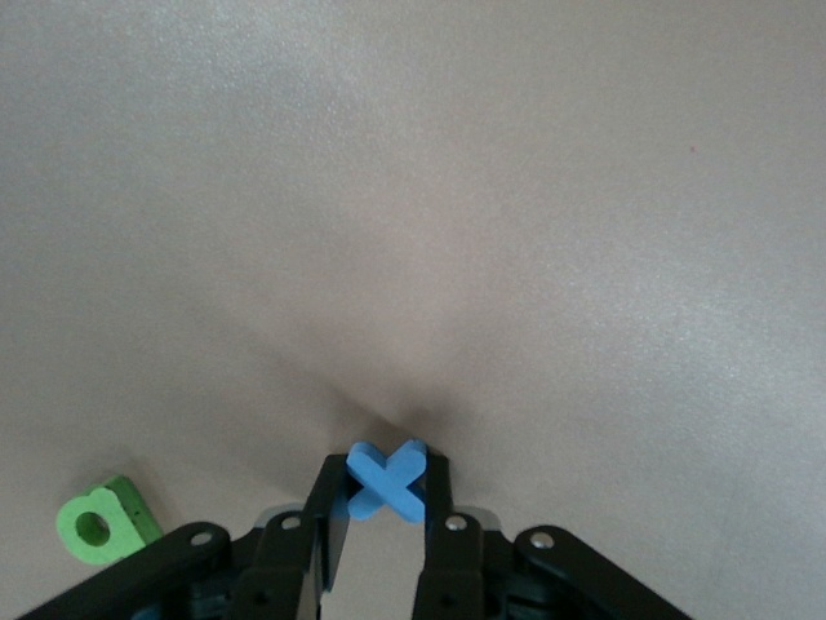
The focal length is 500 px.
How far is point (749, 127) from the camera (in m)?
0.14
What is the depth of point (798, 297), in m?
0.15
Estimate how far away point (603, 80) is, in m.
0.14
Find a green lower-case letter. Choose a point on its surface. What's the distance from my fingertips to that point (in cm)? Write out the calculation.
Where the fingertips would meet: at (385, 504), depth ≈ 16.4 cm
Green lower-case letter: at (105, 523), depth ≈ 16.3 cm
Forward = object depth - fingertip depth = 16.3 - 16.4 = -0.1 cm
Right of the fingertips ≈ -9.3 cm
Down from the fingertips ≈ 0.6 cm
Distance = sqrt(forward^2 + right^2 + down^2) = sqrt((-0.1)^2 + (-9.3)^2 + 0.6^2) = 9.3 cm
